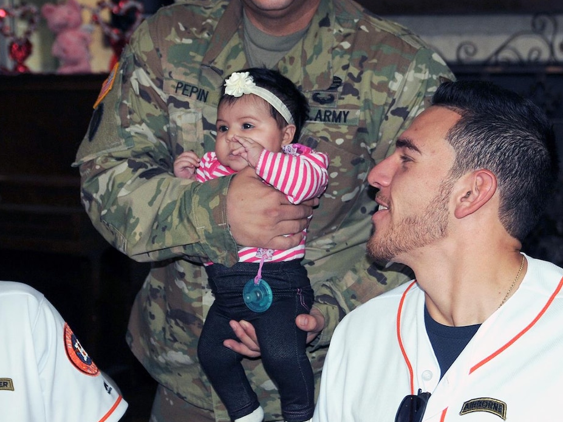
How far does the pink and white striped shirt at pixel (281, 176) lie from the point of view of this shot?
About 176.5 cm
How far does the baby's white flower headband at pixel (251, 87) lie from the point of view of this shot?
About 179.9 cm
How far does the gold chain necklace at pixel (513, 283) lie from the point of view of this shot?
About 162.5 cm
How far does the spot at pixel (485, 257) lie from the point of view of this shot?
About 162.9 cm
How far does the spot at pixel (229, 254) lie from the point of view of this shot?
About 179.8 cm
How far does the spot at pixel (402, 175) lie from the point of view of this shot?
About 166.2 cm
